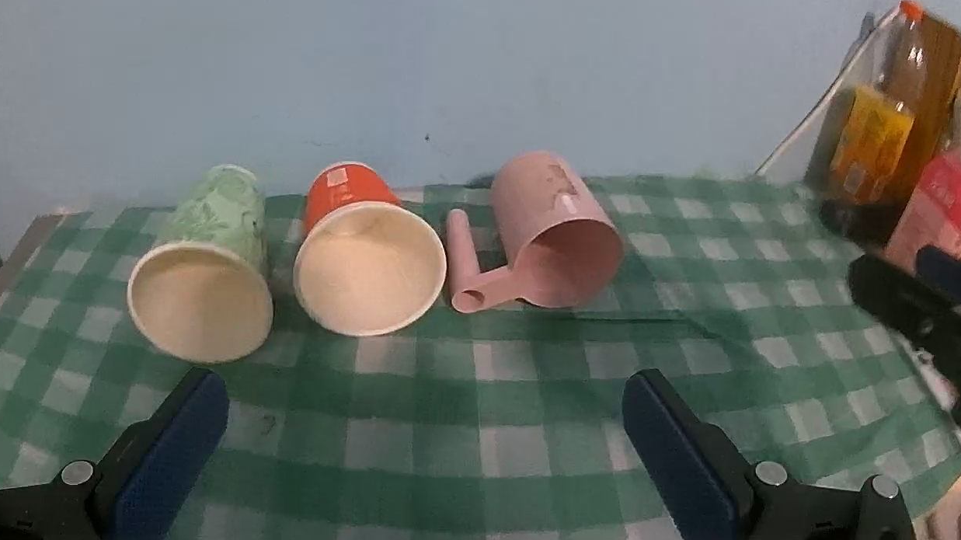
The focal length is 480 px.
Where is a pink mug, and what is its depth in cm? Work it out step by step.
Pixel: (565, 249)
Opposite edges: (529, 153), (538, 305)
Apparent span = sqrt((538 - 529)^2 + (305 - 153)^2) = 152 px
True span ≈ 10.7 cm
Depth = focal length * true span / apparent span = 480 * 10.7 / 152 = 33.8 cm
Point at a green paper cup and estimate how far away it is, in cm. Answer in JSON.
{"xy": [199, 295], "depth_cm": 27.2}
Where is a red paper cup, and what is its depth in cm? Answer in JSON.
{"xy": [371, 263], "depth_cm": 31.1}
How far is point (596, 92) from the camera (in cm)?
38.0
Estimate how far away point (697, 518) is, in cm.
6.3
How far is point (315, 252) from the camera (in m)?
0.270
